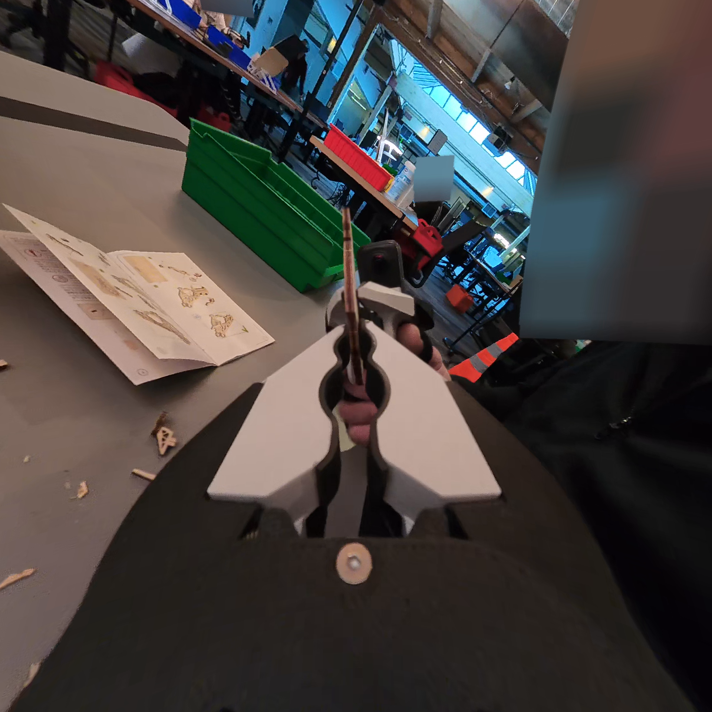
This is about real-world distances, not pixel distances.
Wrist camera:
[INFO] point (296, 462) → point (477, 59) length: 283.6 inches
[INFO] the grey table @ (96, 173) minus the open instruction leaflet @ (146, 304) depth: 4.7 inches
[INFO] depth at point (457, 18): 174.0 inches
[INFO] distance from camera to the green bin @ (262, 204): 17.7 inches
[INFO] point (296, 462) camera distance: 2.8 inches
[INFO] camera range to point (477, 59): 194.1 inches
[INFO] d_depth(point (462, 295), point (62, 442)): 178.0 inches
